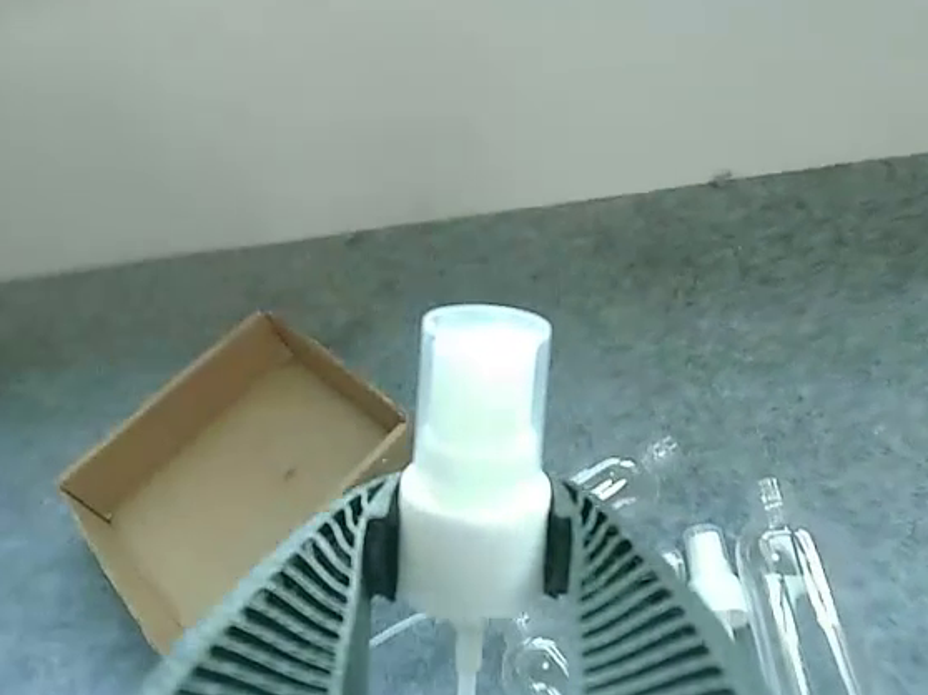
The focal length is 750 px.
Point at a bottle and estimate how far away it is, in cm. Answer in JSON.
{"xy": [800, 644], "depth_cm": 31.2}
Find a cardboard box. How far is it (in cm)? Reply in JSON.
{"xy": [261, 434], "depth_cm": 46.4}
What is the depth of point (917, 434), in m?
0.354
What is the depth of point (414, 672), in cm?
34.8
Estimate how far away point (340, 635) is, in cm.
9.1
